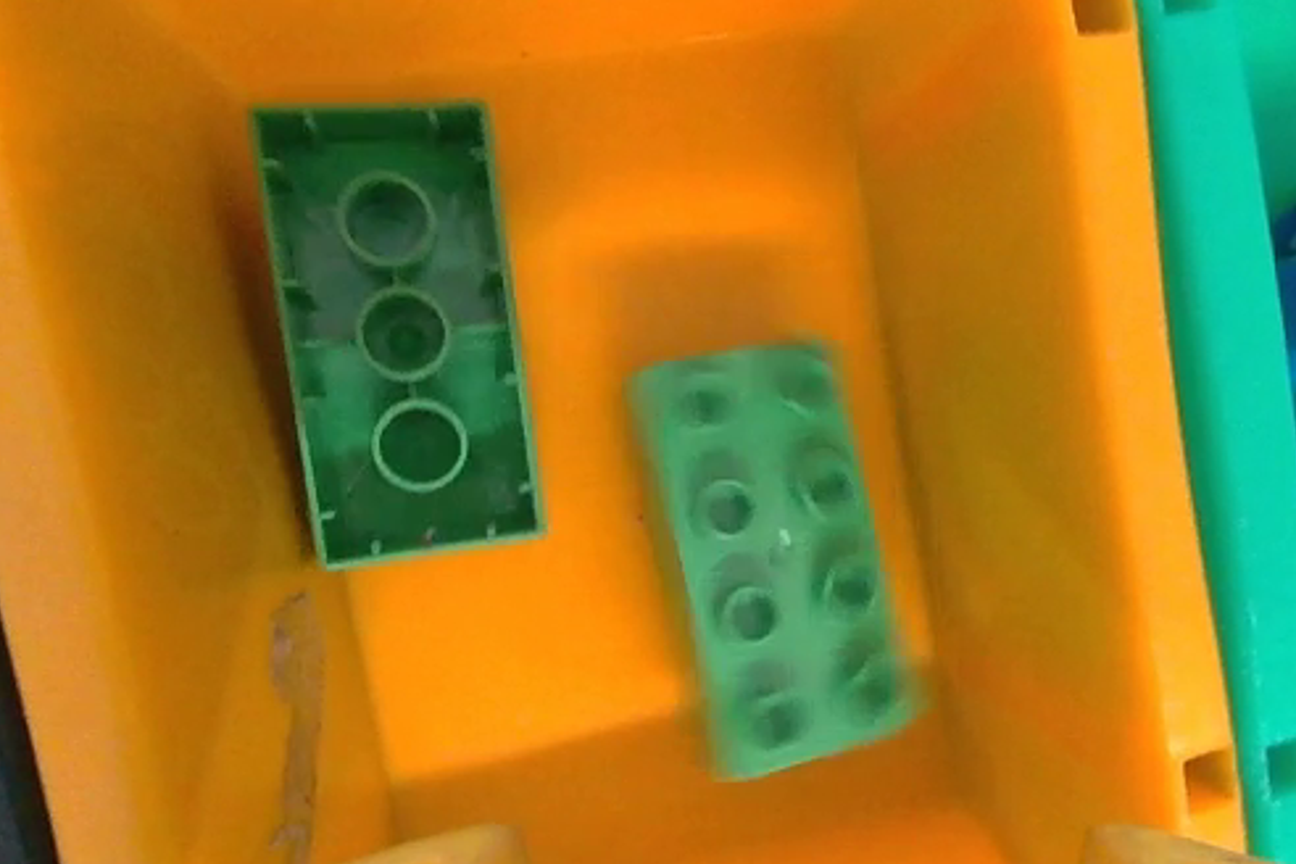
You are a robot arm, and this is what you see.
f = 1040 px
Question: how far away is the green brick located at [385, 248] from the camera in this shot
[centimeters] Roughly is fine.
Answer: The distance from the camera to the green brick located at [385, 248] is 15cm.

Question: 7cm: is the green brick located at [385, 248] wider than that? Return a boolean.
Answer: false

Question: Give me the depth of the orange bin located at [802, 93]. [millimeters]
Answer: The range from the camera to the orange bin located at [802, 93] is 174mm.

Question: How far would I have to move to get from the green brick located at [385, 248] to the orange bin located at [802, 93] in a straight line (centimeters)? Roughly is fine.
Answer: Straight-line distance, the green brick located at [385, 248] to the orange bin located at [802, 93]: 7cm.

